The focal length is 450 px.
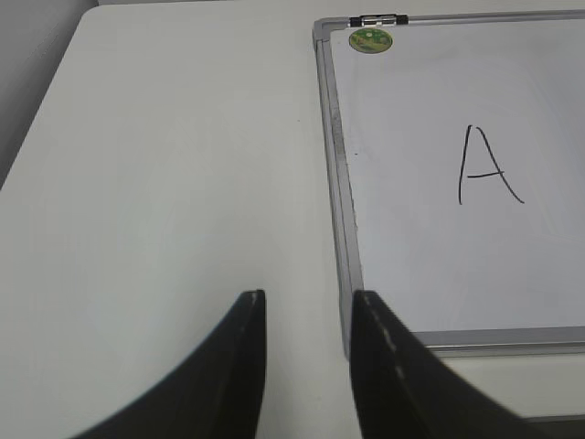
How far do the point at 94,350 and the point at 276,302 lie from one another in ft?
0.47

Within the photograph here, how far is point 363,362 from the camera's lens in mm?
101

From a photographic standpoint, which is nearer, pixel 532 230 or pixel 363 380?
pixel 363 380

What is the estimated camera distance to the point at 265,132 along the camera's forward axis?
49.3 cm

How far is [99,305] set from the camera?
14.66 inches

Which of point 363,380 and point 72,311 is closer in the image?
point 363,380

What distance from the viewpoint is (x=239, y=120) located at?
50.5 centimetres

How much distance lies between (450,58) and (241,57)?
0.26 metres

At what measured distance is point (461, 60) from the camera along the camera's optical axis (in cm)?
55.8

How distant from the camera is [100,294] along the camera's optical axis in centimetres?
37.8

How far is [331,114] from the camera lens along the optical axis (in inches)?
19.75

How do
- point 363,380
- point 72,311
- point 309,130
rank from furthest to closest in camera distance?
point 309,130
point 72,311
point 363,380

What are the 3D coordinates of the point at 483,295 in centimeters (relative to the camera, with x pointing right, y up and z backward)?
(15.5, -7.4, -36.9)

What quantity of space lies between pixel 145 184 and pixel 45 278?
0.403 feet

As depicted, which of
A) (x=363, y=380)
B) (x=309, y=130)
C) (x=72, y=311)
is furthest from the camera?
(x=309, y=130)

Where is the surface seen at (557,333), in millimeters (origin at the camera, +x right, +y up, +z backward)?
(203, -99, -348)

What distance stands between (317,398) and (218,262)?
13.9cm

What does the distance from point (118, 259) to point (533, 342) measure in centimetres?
34.5

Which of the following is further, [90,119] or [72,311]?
[90,119]

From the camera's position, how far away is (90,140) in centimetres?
48.9

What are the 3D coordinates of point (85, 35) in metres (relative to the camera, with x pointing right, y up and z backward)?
(-0.279, 0.229, -0.613)

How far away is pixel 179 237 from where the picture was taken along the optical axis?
41.2 cm
